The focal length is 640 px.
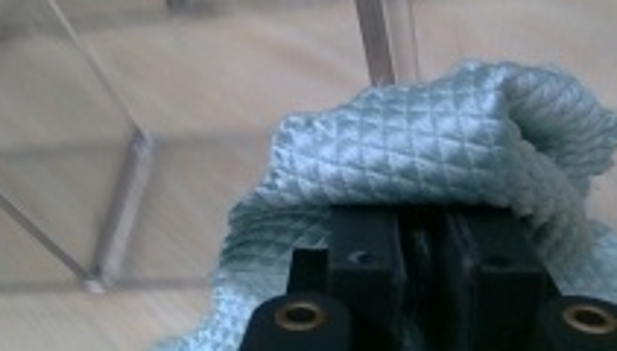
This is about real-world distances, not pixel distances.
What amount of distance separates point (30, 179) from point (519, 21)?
0.153 m

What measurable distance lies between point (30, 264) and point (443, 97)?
130 mm

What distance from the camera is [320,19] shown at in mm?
205

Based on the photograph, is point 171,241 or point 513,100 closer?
point 513,100

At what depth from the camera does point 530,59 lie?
0.176 meters

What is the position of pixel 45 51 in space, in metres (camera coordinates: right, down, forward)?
(-0.091, -0.043, 0.226)

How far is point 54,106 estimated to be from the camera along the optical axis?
0.208m

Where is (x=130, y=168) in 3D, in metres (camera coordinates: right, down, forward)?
(-0.051, -0.002, 0.186)

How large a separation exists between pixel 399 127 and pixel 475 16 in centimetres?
11.5

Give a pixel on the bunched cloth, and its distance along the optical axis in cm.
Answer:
(483, 130), 8.6 cm

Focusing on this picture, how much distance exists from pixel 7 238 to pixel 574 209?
0.498 feet

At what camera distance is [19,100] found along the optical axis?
21.3cm

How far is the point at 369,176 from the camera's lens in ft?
0.293

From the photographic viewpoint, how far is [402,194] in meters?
0.089

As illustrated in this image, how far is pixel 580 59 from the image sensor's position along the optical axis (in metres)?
0.172

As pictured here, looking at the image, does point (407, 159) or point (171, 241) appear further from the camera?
point (171, 241)

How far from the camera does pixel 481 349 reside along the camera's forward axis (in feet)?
0.237

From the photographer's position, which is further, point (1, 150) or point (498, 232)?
point (1, 150)
